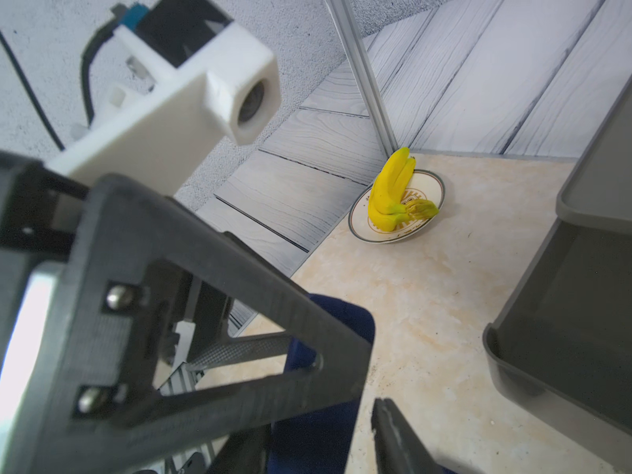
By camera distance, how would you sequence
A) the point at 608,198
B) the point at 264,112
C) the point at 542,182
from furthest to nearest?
the point at 542,182 > the point at 608,198 > the point at 264,112

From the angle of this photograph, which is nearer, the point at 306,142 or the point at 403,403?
the point at 403,403

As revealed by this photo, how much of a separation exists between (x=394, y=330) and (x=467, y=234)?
19.1cm

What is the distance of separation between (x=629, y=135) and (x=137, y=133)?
0.274 metres

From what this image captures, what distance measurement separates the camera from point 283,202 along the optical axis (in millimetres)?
612

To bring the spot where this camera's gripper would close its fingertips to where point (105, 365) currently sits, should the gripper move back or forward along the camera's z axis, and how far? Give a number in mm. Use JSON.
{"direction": "back", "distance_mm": 37}

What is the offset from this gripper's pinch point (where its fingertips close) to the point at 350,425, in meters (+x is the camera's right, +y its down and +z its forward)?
(0.008, 0.003, -0.007)

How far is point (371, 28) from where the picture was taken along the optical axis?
0.549 m

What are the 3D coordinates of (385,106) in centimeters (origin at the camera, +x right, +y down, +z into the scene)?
(16.6, -28.6, 63.9)

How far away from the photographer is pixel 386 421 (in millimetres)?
76

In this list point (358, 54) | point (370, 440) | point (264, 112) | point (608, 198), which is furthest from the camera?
point (358, 54)

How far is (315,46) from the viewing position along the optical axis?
56.5cm

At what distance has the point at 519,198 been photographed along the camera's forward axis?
42.2cm

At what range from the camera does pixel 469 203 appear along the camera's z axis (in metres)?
0.465

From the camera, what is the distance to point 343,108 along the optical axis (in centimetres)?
63.1

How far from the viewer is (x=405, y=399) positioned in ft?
1.059

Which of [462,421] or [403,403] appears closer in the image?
[462,421]

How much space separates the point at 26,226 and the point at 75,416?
40 millimetres

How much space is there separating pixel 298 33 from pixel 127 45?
1.785 ft

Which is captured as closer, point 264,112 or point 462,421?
point 264,112

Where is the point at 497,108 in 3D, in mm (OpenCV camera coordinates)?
(317, -207, 464)

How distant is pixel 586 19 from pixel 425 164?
0.288 metres

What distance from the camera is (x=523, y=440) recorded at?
0.811 ft

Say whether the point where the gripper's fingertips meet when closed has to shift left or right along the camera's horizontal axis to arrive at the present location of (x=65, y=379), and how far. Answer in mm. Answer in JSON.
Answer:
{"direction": "left", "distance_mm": 53}

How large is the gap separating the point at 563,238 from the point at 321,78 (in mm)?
549

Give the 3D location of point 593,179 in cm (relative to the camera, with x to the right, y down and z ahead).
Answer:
(17.4, -3.4, 16.3)

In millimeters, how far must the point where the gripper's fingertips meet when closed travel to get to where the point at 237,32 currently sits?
127
